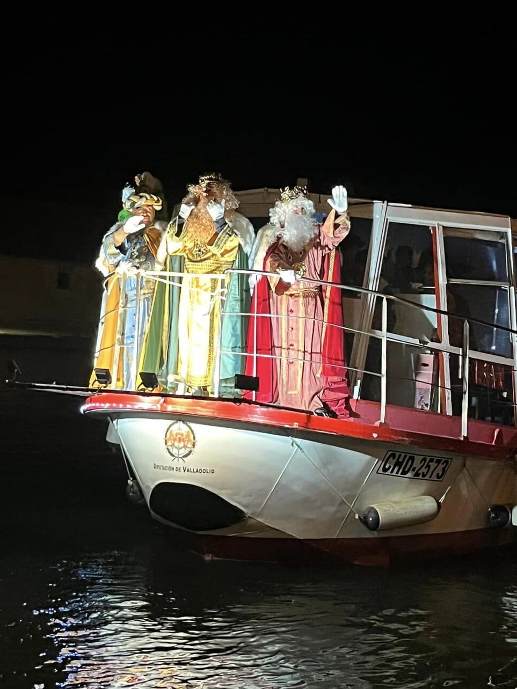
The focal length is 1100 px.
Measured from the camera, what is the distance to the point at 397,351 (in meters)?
10.3

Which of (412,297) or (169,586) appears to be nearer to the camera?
(169,586)

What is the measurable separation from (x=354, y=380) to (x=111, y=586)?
2837 mm

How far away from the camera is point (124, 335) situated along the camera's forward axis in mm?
9814

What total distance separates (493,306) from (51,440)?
908cm

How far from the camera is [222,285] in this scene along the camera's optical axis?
9089mm

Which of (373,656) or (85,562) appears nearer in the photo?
(373,656)

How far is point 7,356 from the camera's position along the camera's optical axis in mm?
36360

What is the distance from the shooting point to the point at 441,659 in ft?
23.3

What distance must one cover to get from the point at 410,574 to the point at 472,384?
2032mm

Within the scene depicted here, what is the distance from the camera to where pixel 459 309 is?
34.5 ft

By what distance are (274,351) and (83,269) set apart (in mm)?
43657

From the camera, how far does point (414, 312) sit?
10.4 meters

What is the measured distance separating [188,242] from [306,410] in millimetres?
1799

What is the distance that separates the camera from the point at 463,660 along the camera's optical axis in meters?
7.12

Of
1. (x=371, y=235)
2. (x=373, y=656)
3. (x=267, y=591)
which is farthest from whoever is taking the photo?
(x=371, y=235)

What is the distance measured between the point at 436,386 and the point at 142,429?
2.67m

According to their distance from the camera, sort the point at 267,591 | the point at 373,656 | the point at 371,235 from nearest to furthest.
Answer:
1. the point at 373,656
2. the point at 267,591
3. the point at 371,235

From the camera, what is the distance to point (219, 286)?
907cm

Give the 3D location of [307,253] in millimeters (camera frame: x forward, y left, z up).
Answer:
(9174, -405, 755)

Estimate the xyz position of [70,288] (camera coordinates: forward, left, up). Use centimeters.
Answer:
(5139, 874, 258)

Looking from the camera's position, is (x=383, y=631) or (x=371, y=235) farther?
(x=371, y=235)

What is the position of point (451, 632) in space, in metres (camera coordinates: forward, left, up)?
(7.73, -1.36, -2.03)
